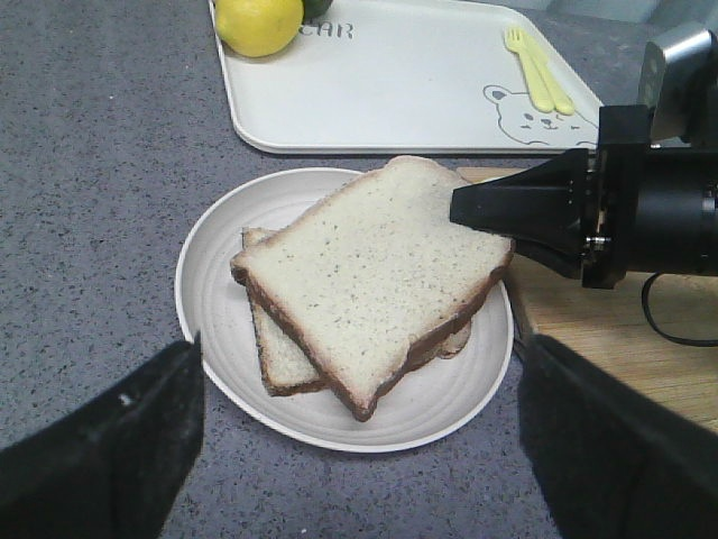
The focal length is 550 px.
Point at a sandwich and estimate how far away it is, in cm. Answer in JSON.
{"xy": [282, 361], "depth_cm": 29.0}
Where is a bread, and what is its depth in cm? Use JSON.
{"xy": [377, 276], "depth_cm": 30.0}
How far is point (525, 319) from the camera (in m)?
0.357
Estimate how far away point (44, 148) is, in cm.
37.3
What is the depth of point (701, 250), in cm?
25.1
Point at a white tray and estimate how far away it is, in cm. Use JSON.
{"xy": [404, 90], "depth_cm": 53.5}
